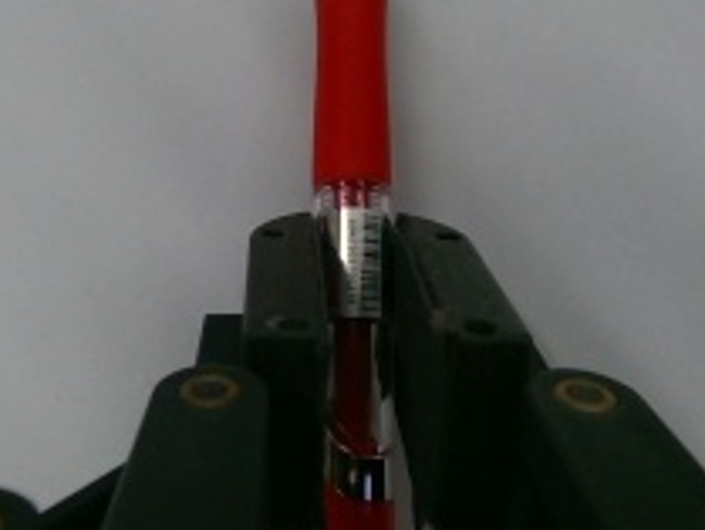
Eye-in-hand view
Prompt: How much farther off is the spot at (214, 160) than the red pen at (352, 102) in m? Round it. Number only.
Response: 0.03

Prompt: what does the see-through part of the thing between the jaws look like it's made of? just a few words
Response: clear plastic

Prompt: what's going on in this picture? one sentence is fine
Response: a dark gripper is holding a red pen with a clear barrel and a barcode sticker, over a plain pale grey surface.

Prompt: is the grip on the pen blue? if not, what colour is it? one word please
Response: red

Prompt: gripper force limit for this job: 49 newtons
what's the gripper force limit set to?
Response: the gripper force limit is 49 newtons.

